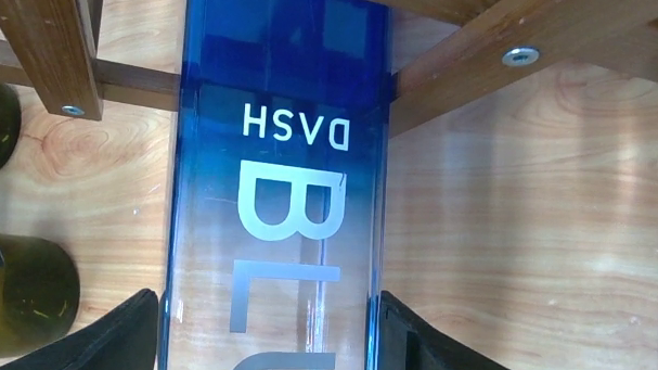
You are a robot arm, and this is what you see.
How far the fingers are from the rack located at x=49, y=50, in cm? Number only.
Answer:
9.6
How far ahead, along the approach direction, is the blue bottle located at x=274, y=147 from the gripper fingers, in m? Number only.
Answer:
0.018
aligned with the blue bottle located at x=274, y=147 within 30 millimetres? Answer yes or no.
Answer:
No
